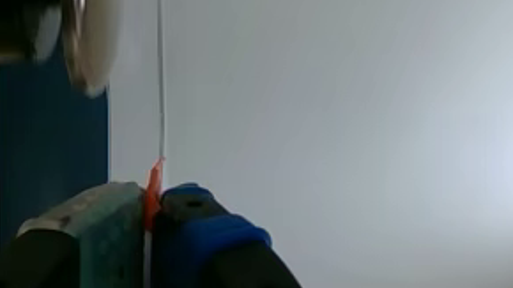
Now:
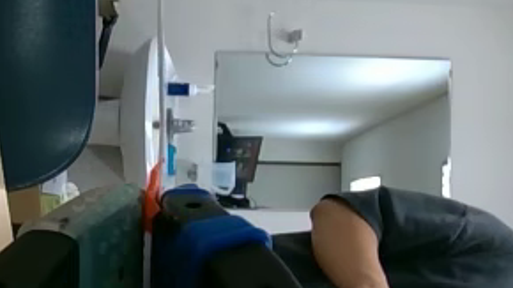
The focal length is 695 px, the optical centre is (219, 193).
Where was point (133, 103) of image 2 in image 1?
out of view
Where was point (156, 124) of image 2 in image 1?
out of view
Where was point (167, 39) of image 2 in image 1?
out of view
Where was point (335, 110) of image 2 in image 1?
out of view
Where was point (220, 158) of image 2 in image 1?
out of view
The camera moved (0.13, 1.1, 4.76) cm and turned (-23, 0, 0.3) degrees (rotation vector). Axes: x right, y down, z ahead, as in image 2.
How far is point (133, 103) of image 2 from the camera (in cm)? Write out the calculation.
Same point in image 1: out of view, so can't triangulate
Estimated depth ≈ 231.7 cm
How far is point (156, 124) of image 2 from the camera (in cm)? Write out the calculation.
Same point in image 1: out of view, so can't triangulate
Estimated depth ≈ 239.2 cm
